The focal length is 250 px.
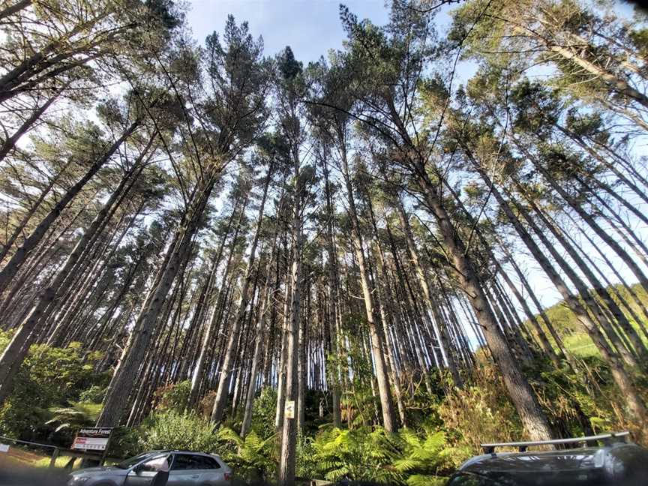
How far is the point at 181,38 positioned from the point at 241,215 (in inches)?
300

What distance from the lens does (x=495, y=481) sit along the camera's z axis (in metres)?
1.97

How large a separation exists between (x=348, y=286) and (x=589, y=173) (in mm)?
13221

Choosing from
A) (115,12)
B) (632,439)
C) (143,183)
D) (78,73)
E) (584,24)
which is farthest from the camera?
(143,183)

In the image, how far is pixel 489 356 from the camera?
19.7 ft

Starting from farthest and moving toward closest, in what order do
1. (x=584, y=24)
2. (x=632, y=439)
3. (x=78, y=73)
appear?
(x=584, y=24) > (x=78, y=73) > (x=632, y=439)

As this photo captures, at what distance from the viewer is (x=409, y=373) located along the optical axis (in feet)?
27.4

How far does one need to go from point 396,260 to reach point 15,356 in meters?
13.7

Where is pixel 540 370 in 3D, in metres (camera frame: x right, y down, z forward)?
(7.26, 4.29, 8.55)

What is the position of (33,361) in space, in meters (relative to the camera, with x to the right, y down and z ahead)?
(-11.46, 4.69, 10.05)

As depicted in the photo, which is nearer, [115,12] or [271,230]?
[115,12]

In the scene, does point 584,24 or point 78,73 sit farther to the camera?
point 584,24

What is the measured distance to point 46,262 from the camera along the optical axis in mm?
19047

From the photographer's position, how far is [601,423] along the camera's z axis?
4953 millimetres

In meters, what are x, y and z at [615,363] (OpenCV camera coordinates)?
(7.54, 3.11, 6.59)

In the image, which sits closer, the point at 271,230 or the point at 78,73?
the point at 78,73

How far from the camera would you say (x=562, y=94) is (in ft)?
33.9

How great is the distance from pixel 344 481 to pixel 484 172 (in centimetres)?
1223

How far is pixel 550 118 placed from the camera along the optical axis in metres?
11.9

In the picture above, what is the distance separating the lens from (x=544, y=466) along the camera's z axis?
1.84m

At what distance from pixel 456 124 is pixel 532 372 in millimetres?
9134

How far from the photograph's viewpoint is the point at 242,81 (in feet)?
28.5

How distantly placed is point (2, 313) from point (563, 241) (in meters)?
34.4
